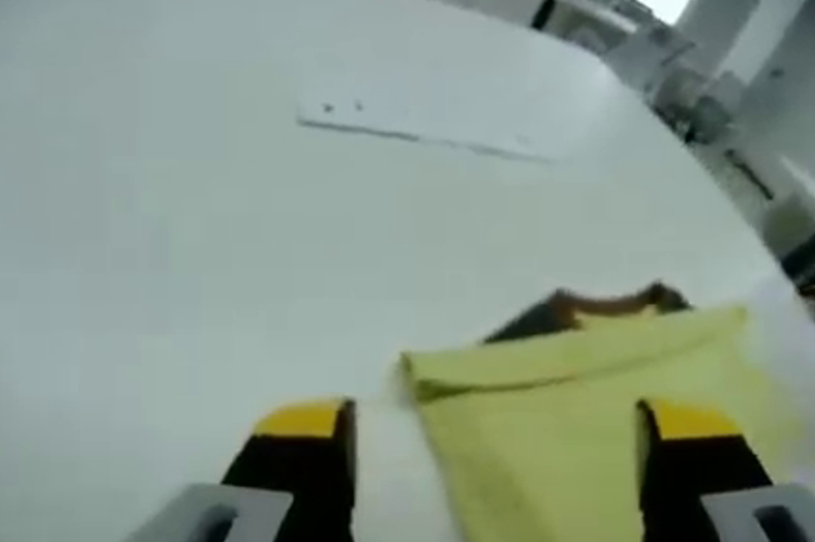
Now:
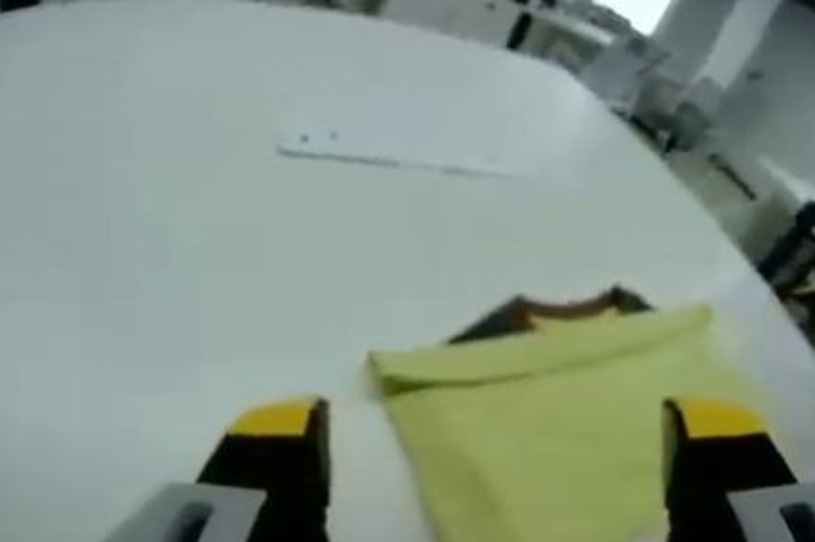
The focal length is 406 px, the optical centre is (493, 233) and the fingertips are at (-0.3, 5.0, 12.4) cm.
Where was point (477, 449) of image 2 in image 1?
[516, 459]
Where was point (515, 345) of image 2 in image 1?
[555, 344]
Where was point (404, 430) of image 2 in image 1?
[436, 435]
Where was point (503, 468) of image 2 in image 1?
[544, 480]
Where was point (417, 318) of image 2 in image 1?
[452, 312]
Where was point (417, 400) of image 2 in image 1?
[453, 405]
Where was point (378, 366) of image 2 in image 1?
[412, 368]
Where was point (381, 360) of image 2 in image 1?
[416, 362]
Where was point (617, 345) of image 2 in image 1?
[661, 346]
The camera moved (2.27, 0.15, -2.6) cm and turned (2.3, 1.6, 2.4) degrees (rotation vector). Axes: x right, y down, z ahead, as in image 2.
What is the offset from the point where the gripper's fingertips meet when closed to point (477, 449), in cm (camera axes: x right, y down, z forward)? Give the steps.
Same point in image 1: (516, 459)
Lens distortion: too large to triangulate
Estimated depth ~ 22.3 cm
Right of the camera ~ -1.0 cm
Down from the camera ~ 13.3 cm
Offset = (right, down, depth) - fingertips = (-1.0, 13.3, 22.3) - (-0.3, 5.0, 12.4) = (-0.7, 8.3, 9.9) cm
Is that point where the fingertips would close? no
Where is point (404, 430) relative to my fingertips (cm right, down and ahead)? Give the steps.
Same point in image 1: (436, 435)
Lens distortion: significant, but it mostly cancels in the depth
Corrected for the turn = (436, 435) rotated by (-2.3, -1.6, -2.4) degrees = (432, 459)
Shift in y = 459 - 430 = 29 px
Pixels from centre = 459 - 233 = 226 px
Depth = (focal length * move down - pixels from centre * move ahead) / shift = (406 * 0.15 - 226 * (-2.6)) / 29 = (60.9 - (-587.6)) / 29 = 648.5 / 29 = 22.4 cm
Right of the camera ~ -5.4 cm
Down from the camera ~ 12.1 cm
Offset = (right, down, depth) - fingertips = (-5.4, 12.1, 22.4) - (-0.3, 5.0, 12.4) = (-5.1, 7.1, 10.0) cm
Is that point where the fingertips would close? no
